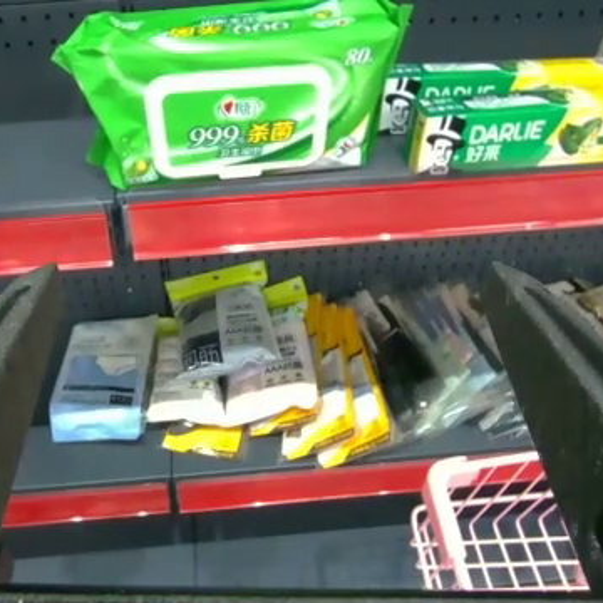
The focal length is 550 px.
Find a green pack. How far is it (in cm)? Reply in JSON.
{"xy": [231, 89], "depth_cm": 32.5}
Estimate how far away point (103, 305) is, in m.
0.808
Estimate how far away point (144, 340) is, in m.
0.763
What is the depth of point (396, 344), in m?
0.723
